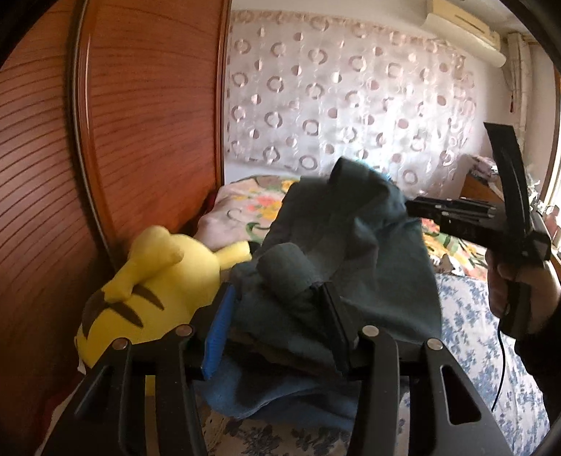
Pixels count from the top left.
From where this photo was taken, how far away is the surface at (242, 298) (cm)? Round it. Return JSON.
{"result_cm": 12}
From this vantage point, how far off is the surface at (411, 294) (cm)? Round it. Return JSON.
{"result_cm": 14}
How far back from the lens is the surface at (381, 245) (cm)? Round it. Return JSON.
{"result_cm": 17}
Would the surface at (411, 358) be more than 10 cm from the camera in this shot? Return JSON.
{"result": false}
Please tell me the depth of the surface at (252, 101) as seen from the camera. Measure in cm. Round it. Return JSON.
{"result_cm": 168}
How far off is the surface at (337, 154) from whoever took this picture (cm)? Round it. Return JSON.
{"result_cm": 179}
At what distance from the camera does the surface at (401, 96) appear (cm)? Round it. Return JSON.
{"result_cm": 140}
